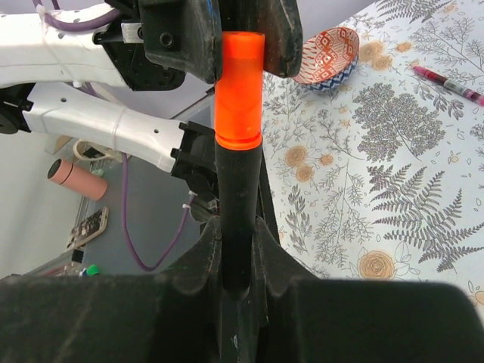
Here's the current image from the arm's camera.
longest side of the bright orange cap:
3.3 centimeters
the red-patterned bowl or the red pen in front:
the red pen
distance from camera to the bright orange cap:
8.5 centimeters
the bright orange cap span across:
1.4 centimeters
